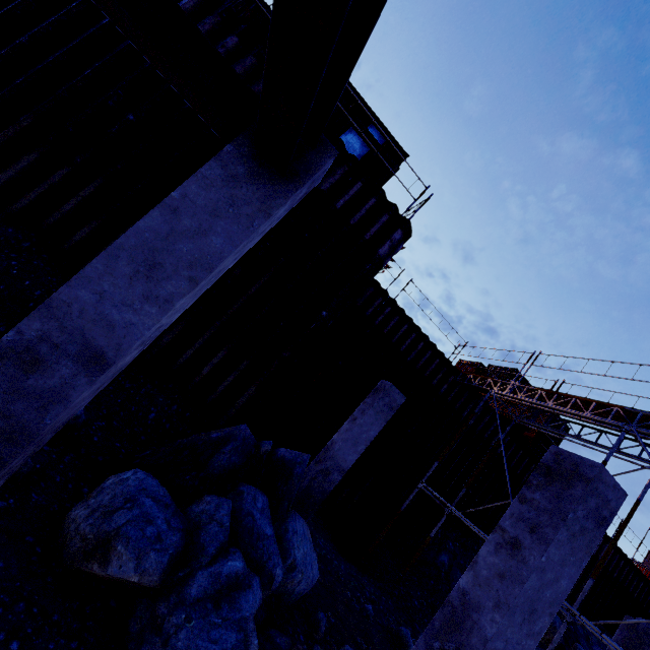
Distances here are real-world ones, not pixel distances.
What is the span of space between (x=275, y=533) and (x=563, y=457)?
13.6ft

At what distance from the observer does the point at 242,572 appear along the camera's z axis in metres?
3.59

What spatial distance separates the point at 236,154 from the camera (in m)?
2.54

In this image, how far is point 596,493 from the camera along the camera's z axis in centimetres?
368

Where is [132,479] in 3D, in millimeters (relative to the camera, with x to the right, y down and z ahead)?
(-2158, 1737, 3645)

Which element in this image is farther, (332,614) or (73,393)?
(332,614)

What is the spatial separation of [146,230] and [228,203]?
0.62m

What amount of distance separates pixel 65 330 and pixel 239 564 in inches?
120

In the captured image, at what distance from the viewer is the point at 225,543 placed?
371 centimetres

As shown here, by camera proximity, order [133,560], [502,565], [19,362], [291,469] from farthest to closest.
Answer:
[291,469] → [502,565] → [133,560] → [19,362]

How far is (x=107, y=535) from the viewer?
300 cm

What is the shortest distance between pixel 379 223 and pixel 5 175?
7.43 meters

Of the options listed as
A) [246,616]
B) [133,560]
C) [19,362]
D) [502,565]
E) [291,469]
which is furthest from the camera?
[291,469]

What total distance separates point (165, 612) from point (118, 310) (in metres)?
2.92

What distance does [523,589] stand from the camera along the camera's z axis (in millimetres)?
3400

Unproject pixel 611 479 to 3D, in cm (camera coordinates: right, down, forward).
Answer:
(331, 178, 374)

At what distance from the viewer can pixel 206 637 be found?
2994 mm

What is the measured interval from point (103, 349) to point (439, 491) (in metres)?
14.3

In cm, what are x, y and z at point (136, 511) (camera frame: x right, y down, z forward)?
(-189, 187, 326)

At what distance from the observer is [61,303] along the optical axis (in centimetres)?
223

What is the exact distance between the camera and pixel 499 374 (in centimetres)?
2167

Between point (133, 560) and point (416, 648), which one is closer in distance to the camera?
point (133, 560)

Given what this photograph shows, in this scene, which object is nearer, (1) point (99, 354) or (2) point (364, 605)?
(1) point (99, 354)
